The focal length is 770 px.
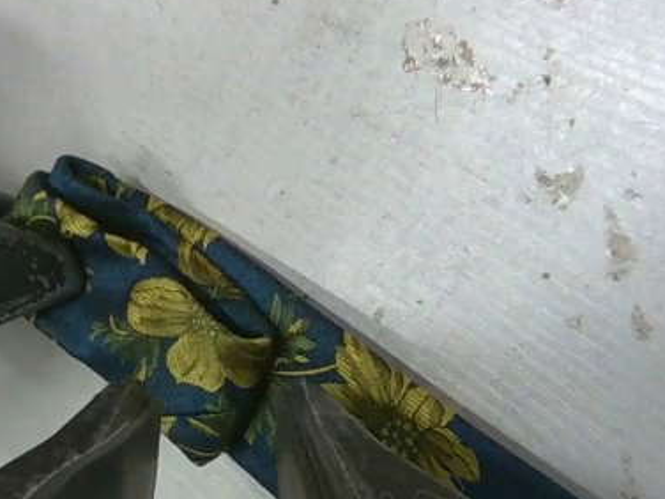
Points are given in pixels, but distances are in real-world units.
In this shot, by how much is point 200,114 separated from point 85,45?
0.155 ft

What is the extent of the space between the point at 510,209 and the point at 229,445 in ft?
0.259

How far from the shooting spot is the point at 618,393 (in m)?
0.146

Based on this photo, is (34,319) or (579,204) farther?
(34,319)

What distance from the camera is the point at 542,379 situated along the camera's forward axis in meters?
0.152

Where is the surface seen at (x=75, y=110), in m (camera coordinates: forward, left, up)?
(0.214, 0.073, 0.040)

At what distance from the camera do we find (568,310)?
0.494 ft

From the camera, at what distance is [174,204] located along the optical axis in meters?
0.196

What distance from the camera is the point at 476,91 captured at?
160 mm

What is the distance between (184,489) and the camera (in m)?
0.192

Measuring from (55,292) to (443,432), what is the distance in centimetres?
9.6

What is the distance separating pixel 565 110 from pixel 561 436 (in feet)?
0.201

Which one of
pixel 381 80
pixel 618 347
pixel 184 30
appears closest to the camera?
pixel 618 347

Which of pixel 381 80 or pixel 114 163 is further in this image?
pixel 114 163

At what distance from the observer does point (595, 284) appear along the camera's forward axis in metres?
0.148

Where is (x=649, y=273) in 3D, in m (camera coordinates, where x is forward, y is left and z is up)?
(0.144, -0.056, -0.005)

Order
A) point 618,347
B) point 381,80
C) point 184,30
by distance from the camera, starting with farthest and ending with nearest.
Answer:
point 184,30 > point 381,80 > point 618,347

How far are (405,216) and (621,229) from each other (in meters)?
0.042

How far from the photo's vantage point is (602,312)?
0.148m

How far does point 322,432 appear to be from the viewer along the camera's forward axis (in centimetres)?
10.9

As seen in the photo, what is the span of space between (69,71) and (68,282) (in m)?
0.070

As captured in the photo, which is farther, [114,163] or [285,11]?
[114,163]

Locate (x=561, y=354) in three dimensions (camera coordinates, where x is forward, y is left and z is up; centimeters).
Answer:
(15.1, -4.3, -2.0)
